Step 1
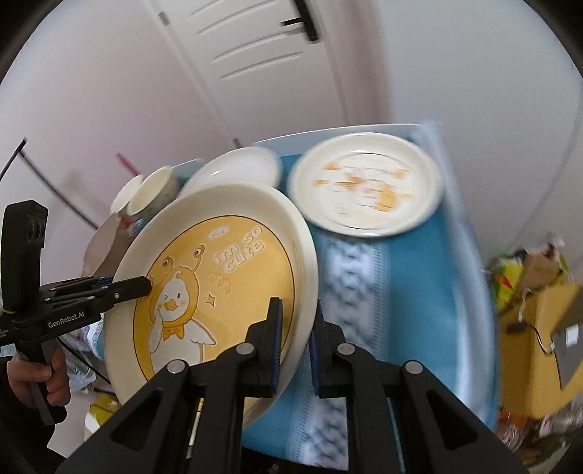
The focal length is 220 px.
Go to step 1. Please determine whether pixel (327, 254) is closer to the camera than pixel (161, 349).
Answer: no
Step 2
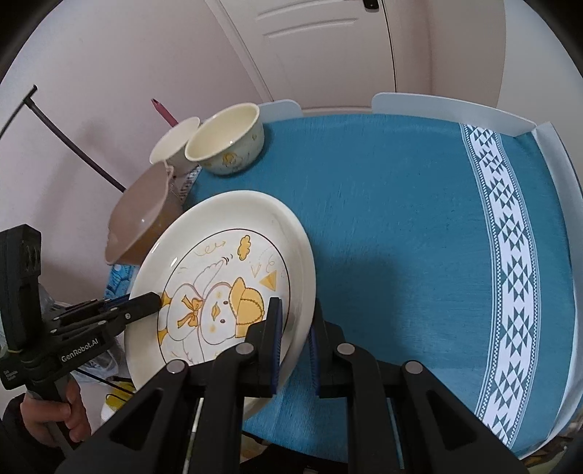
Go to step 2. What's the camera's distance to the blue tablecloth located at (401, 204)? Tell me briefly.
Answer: The depth is 0.185 metres.
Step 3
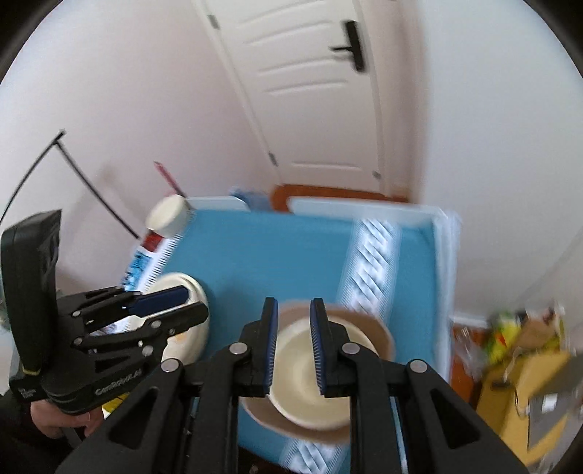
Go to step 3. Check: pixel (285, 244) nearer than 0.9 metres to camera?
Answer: yes
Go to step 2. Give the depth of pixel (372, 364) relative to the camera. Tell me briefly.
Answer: Somewhere near 0.064 metres.
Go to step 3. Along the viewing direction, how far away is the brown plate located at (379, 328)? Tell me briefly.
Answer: It's 0.188 metres away.
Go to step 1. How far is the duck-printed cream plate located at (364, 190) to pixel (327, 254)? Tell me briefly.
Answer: It's about 0.084 metres.
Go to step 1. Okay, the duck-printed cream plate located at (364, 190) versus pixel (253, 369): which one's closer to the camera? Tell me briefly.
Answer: Pixel (253, 369) is closer to the camera.
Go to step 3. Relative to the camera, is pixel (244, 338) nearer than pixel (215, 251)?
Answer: yes
